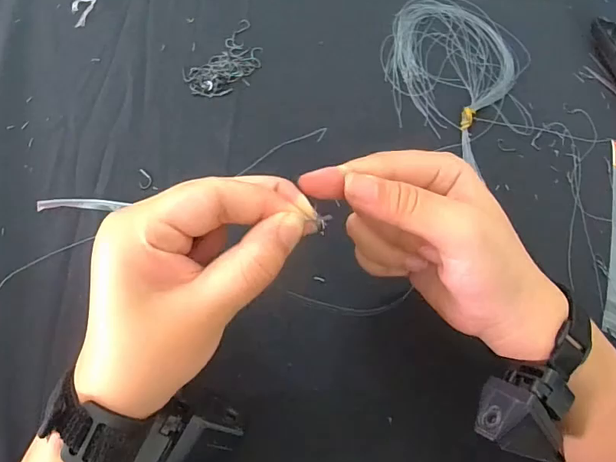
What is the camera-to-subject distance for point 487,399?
0.22m

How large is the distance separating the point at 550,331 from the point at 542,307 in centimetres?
1.4

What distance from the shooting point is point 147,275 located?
0.17 m

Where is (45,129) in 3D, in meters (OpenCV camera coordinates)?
(-0.198, -0.083, 0.316)

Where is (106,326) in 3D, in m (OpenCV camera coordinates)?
(-0.083, 0.040, 0.179)

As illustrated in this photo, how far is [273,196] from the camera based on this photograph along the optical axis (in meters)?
0.20

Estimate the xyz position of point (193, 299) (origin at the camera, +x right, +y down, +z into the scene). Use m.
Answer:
(-0.046, 0.028, 0.184)

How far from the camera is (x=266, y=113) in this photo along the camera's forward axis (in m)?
0.34

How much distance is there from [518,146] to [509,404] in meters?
0.22

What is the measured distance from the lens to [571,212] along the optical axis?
34.5cm

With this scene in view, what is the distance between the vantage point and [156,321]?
0.586 ft

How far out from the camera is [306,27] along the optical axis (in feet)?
1.21

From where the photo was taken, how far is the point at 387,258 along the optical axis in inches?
9.72

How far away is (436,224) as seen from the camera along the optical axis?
20.3 centimetres

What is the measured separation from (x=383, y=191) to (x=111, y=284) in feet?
0.41
